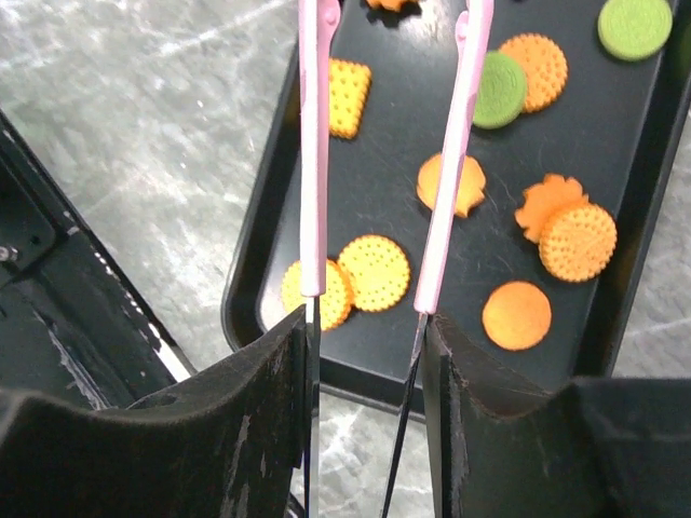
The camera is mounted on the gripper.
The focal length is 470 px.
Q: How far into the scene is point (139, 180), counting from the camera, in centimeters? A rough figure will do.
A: 34 centimeters
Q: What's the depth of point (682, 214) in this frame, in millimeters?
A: 277 millimeters
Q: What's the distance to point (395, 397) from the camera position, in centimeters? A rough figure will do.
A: 29 centimeters
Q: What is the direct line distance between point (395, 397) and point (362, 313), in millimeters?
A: 58 millimeters
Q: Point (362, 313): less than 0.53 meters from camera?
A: yes
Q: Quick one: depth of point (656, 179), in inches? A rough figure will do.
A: 10 inches
